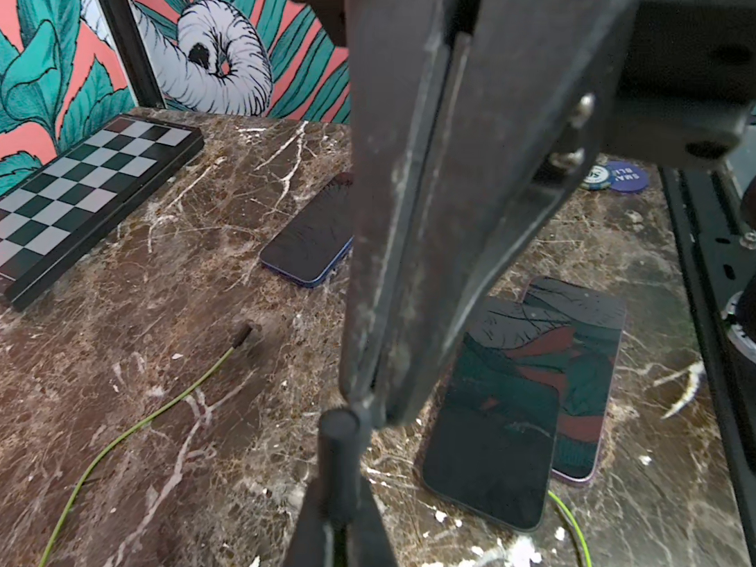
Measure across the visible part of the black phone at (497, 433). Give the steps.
Real size ~ 14.7 cm
Edges: (474, 512), (533, 315)
Apparent size = sqrt((533 - 474)**2 + (512 - 315)**2) = 206 px
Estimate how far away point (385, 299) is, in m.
0.084
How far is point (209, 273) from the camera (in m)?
0.451
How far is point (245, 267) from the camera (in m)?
0.451
